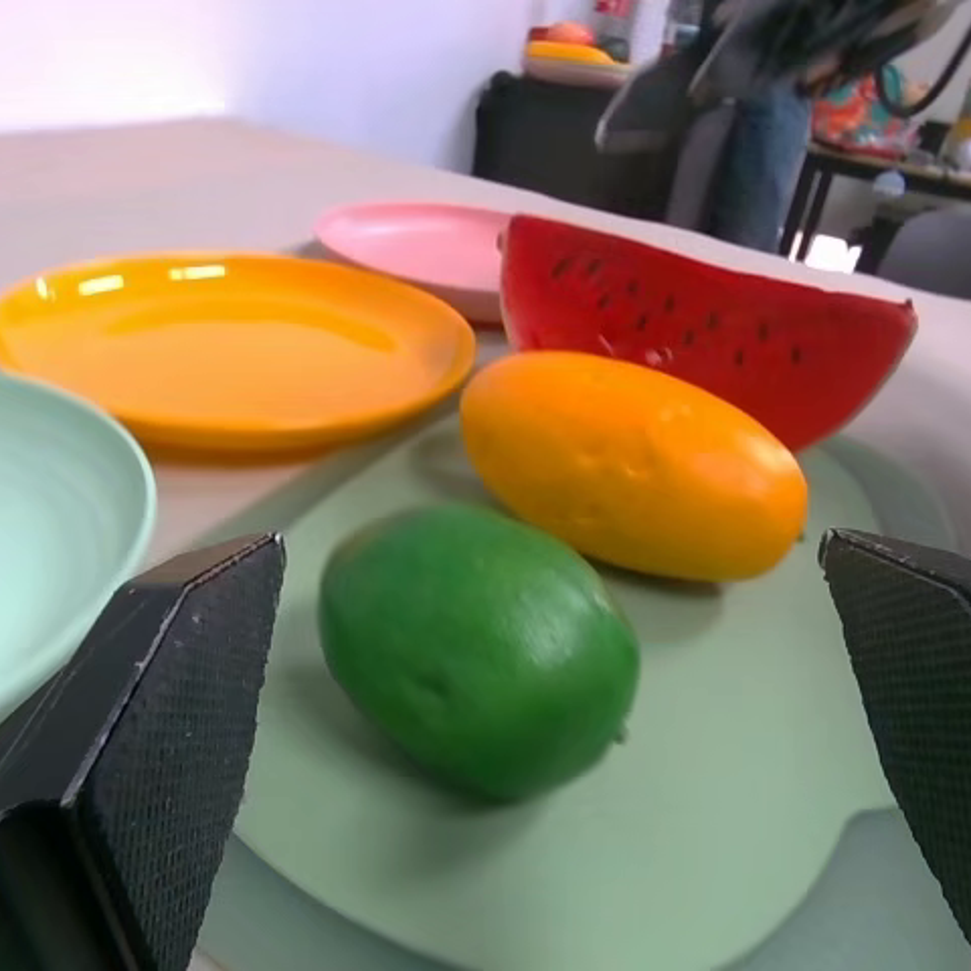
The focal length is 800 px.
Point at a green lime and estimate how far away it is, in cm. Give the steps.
Pixel: (476, 638)
Edge pixels: (360, 532), (602, 756)
Apparent span = sqrt((602 - 360)^2 + (756 - 532)^2) = 330 px
Real span ≈ 6.8 cm
Distance from the camera = focal length * real span / apparent span = 800 * 6.8 / 330 = 16.5 cm
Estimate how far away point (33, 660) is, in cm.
17.5
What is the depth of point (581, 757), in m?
0.157
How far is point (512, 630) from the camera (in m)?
0.152
